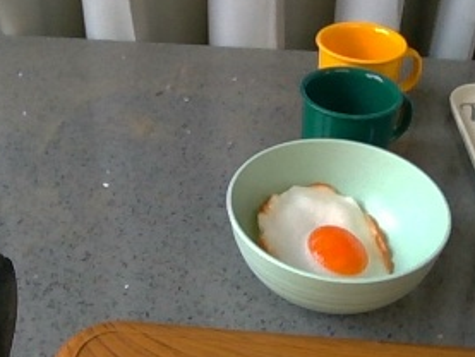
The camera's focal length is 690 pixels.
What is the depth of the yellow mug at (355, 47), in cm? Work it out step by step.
Real span ≈ 9.7 cm
Opposite edges: (316, 37), (422, 65)
Span in the image = √((422 − 316)² + (65 − 37)²) = 110 px
Depth = focal length × real span / span in the image = 690 × 9.7 / 110 = 60.8 cm
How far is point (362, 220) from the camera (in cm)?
44.9
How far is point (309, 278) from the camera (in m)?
0.36
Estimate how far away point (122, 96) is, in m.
0.63
